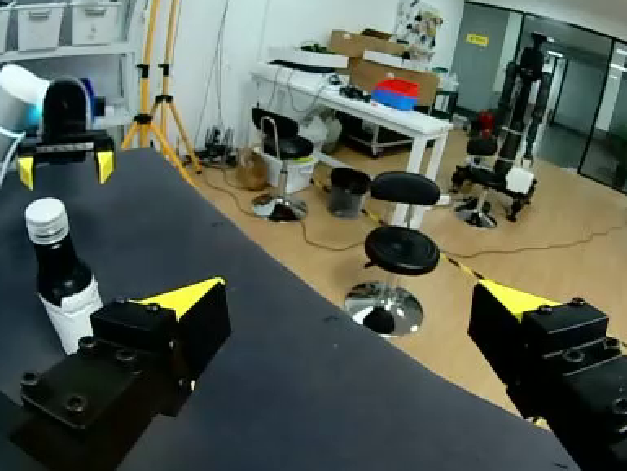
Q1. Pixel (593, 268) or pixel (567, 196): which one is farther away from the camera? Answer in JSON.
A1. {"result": "pixel (567, 196)"}

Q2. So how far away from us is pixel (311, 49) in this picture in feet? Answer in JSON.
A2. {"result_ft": 6.6}

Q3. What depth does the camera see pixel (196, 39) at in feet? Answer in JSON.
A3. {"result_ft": 6.4}

